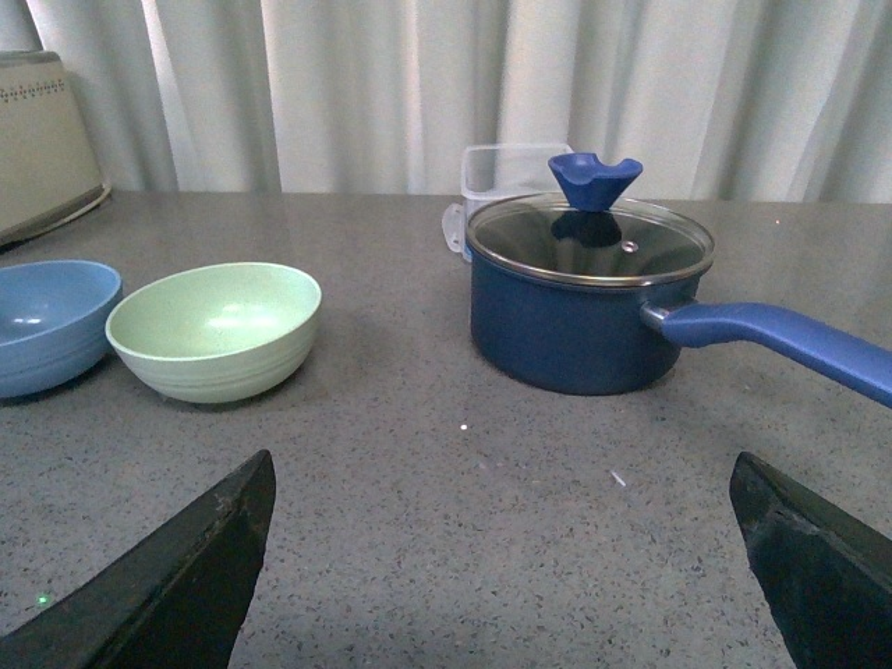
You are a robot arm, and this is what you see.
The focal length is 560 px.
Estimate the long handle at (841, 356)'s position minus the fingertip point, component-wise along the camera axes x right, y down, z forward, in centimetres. [16.8, -1.6, 14.4]
